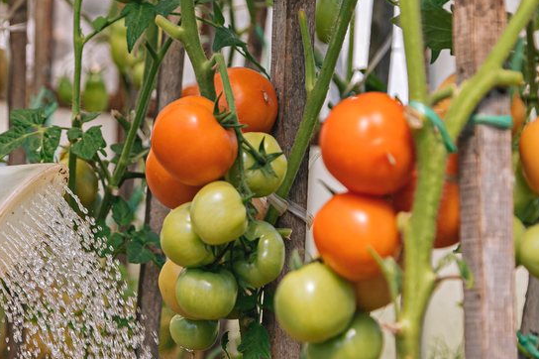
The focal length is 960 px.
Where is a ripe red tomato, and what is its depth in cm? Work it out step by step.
Pixel: (368, 144)
Edge pixels: (352, 97), (385, 193)
Span in the image = sqrt((385 - 352)**2 + (193 - 97)**2) = 102 px
True span ~ 6.0 cm
Distance = focal length * true span / span in the image = 960 * 6.0 / 102 = 56.5 cm
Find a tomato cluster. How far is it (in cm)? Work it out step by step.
Pixel: (215, 204)
Edge pixels: (198, 350), (230, 71)
Span in the image = sqrt((230 - 198)**2 + (350 - 71)**2) = 281 px
True span ~ 19.6 cm
Distance = focal length * true span / span in the image = 960 * 19.6 / 281 = 67.0 cm
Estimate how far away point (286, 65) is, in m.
0.75
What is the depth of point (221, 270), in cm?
68.4
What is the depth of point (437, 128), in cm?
55.3
